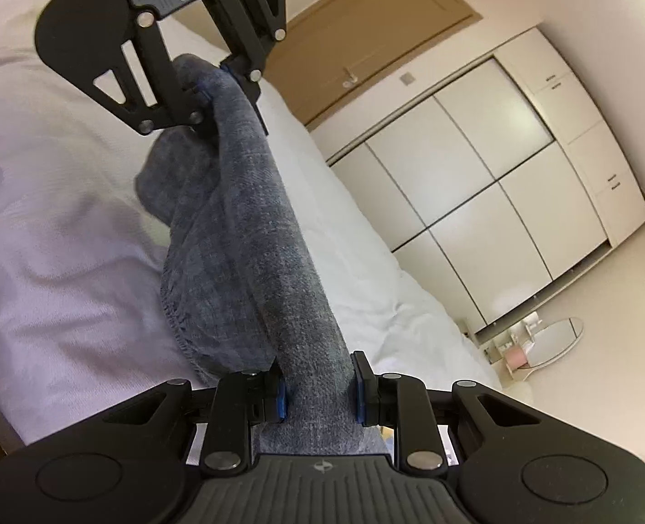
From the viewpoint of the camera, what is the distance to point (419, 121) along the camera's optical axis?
2325 millimetres

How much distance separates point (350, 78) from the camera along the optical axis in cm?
239.5

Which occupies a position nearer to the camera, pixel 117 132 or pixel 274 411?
pixel 274 411

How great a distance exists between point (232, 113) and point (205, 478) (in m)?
0.117

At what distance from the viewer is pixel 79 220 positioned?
0.723 feet

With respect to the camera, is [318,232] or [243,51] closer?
[243,51]

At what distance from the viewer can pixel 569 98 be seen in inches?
75.72

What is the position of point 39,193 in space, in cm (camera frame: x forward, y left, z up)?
(19.5, 21.8, 5.8)

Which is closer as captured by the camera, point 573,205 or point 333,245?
point 333,245

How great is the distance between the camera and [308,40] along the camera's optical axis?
7.917 ft

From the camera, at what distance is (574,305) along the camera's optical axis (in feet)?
6.493

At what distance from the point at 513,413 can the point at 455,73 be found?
2770 mm

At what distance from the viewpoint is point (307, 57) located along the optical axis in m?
2.443

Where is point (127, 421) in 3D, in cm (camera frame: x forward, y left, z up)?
(6.8, 4.8, -3.8)

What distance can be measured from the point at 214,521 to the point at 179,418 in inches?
1.52

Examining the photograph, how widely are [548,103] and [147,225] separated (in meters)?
2.784

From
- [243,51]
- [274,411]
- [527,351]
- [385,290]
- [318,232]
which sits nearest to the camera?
[274,411]

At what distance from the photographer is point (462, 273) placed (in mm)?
2366

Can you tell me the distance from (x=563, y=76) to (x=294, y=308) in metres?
2.993

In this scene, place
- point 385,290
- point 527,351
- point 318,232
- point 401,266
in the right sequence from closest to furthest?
1. point 318,232
2. point 385,290
3. point 527,351
4. point 401,266

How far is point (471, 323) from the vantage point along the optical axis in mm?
2383

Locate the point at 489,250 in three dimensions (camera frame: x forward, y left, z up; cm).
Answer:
(229.0, -120.6, 9.9)

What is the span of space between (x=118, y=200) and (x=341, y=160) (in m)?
2.387
